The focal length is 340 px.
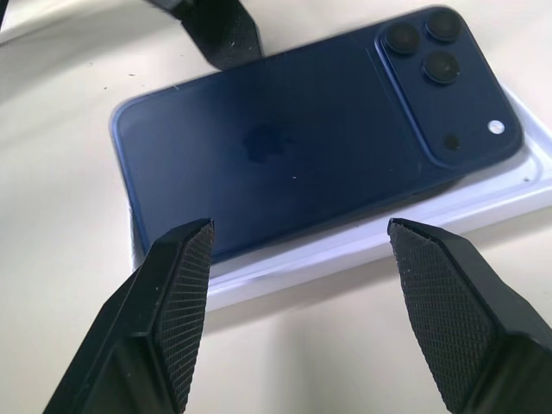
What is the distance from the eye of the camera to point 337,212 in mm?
133

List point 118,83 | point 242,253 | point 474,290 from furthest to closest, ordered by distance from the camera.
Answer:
1. point 118,83
2. point 242,253
3. point 474,290

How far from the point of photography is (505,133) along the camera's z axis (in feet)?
0.47

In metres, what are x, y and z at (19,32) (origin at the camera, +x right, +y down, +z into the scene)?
(-0.191, -0.132, 0.255)

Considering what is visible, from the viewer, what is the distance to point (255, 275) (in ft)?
0.43

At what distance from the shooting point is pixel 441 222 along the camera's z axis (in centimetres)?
13.4

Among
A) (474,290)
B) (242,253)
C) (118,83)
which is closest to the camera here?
(474,290)

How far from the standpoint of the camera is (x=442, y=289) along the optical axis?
7.2 centimetres

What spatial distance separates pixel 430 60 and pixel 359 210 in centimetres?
7.7

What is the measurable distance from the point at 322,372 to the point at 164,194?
0.293 feet

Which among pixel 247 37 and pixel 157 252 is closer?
pixel 157 252

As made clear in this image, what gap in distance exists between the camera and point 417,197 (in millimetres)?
141

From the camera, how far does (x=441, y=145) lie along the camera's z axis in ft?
0.47

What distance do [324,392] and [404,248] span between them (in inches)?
2.31

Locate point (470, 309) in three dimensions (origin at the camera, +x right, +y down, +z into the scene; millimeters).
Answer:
(37, 19, 63)

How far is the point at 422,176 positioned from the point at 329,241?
4.7 cm

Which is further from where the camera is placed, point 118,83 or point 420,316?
point 118,83

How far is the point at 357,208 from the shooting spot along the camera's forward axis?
133mm

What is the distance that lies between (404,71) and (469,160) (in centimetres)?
4.8

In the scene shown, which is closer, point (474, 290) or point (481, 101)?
point (474, 290)

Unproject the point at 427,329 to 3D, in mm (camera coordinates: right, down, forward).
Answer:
(36, 28, 78)

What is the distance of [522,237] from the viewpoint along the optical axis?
137mm

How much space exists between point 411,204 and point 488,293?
3.23 inches
